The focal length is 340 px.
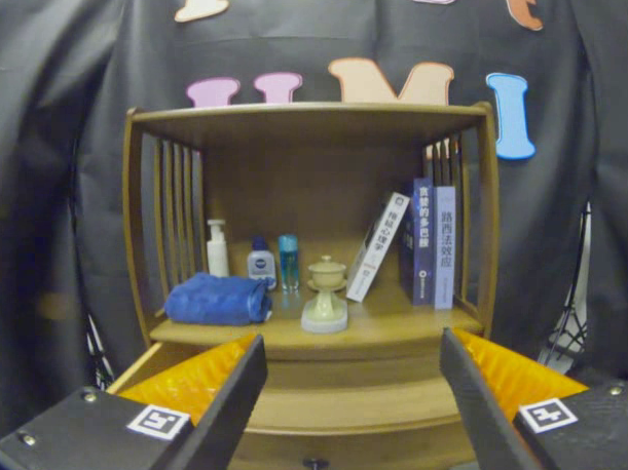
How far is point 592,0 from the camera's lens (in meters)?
0.657

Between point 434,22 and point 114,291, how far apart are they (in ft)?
4.240

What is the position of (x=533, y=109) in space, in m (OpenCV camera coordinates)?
(0.688, -0.451, 0.827)

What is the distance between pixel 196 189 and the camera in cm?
74.9

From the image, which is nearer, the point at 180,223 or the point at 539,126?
the point at 180,223

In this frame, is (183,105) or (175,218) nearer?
(175,218)

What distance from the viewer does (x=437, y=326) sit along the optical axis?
0.508 metres

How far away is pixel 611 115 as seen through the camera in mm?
781

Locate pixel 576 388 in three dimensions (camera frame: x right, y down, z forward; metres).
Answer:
(0.083, 0.062, 0.075)

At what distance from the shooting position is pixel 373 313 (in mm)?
598

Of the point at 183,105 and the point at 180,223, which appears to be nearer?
the point at 180,223

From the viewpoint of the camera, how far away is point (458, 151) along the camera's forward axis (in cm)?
54.3

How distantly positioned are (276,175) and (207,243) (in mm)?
247

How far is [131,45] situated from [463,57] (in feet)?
3.309

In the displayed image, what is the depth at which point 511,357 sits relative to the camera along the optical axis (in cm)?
10.8

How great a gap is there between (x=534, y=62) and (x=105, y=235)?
145.4cm

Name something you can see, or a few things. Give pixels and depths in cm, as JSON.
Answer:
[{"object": "pale stemmed cup", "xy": [326, 297], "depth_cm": 54.4}, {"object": "bench", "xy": [399, 326], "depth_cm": 52.8}, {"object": "white pump bottle", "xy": [217, 248], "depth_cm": 71.9}, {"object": "small blue-capped bottle", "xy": [261, 263], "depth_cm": 74.1}, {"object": "rolled blue towel", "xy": [218, 300], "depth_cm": 53.7}, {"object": "wooden cabinet", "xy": [311, 237], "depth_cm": 80.9}]

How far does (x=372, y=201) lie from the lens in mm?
800
